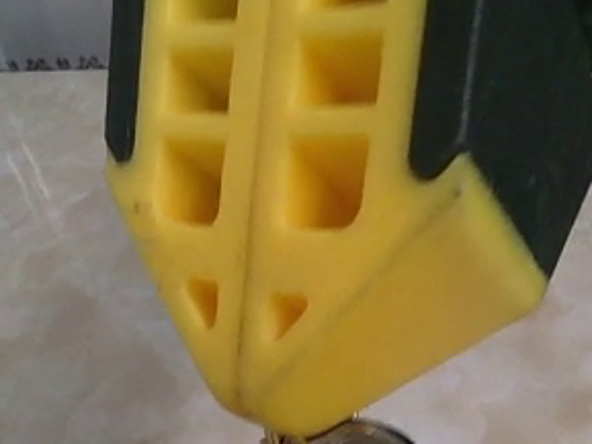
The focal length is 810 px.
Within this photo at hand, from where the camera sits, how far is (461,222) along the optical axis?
3.21 inches

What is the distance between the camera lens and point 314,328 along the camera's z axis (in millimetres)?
88

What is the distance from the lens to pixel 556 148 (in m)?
0.10

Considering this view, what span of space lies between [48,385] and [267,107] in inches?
15.13

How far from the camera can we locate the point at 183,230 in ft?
0.32

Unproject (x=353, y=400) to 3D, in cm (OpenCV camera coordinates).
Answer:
(0.7, 2.2, 9.9)

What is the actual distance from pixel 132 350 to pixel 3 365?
0.08m

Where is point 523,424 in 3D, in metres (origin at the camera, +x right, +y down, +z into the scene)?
(0.107, 0.095, 0.368)

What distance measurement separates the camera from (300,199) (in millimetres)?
93

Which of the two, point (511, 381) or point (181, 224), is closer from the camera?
point (181, 224)

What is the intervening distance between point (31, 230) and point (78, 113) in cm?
15.1

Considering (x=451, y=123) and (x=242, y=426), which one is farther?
(x=242, y=426)

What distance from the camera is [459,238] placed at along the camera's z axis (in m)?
0.08

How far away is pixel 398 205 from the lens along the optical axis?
0.08 m

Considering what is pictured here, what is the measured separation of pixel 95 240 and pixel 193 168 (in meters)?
0.45

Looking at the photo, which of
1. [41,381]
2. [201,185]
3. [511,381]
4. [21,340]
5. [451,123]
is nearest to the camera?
[451,123]

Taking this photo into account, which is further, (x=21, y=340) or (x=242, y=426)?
(x=21, y=340)

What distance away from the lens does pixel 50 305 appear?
491 mm

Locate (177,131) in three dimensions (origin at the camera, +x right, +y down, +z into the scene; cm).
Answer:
(-1.4, -1.1, 10.1)

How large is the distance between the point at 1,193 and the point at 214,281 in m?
0.55

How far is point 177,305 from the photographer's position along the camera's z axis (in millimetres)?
99

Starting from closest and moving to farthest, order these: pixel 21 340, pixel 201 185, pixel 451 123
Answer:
pixel 451 123 < pixel 201 185 < pixel 21 340

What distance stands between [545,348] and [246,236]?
0.34m
